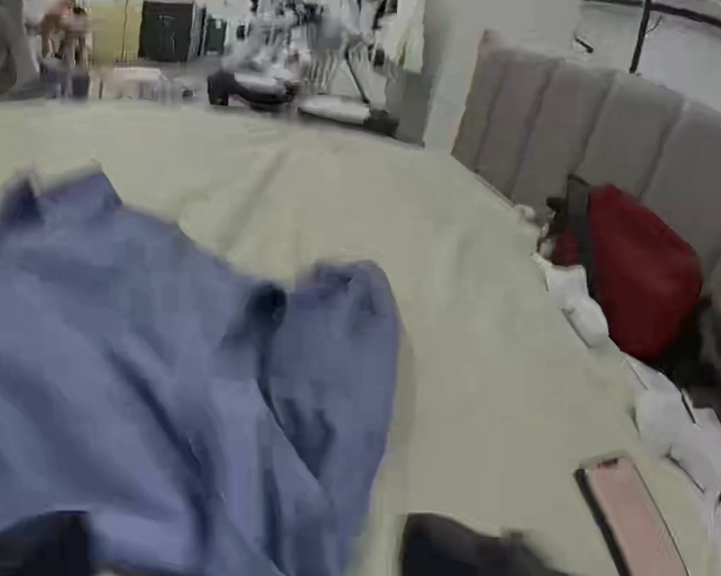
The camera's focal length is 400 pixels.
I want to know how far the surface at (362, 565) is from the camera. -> Maybe 17 cm.
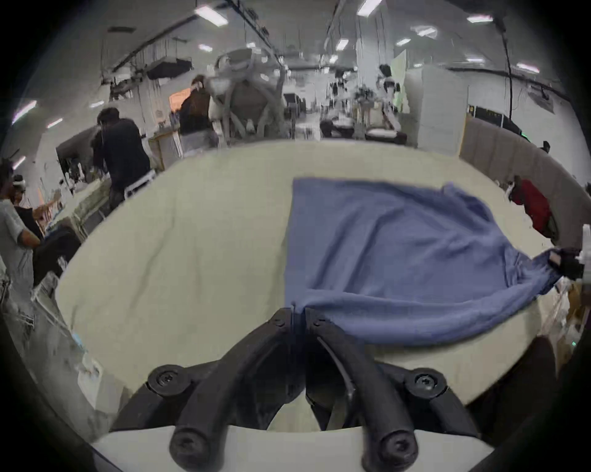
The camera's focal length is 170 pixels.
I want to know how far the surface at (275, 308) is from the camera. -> Maybe 20 cm.
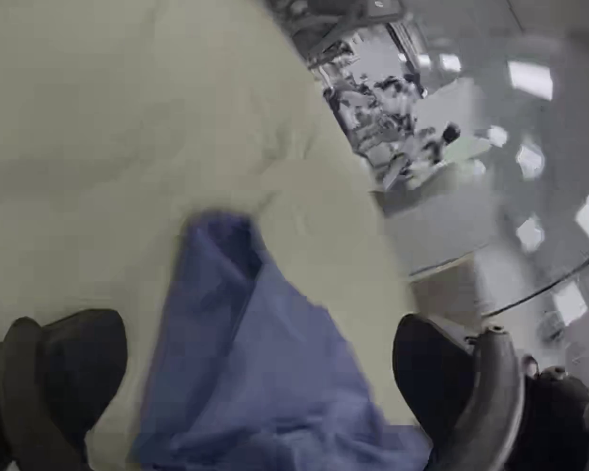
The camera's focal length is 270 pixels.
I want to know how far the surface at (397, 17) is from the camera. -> Maybe 81 cm.
